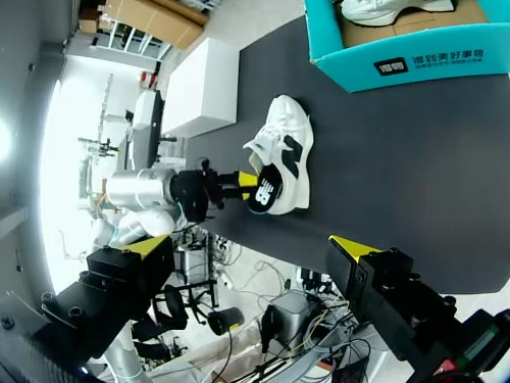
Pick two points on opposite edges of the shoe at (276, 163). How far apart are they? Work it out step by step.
True size ~ 28.1 cm
Edges: (273, 214), (282, 95)
Apparent size = sqrt((282 - 273)**2 + (214 - 95)**2) = 119 px
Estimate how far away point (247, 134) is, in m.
0.683
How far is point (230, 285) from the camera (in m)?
1.873
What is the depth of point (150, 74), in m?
4.387
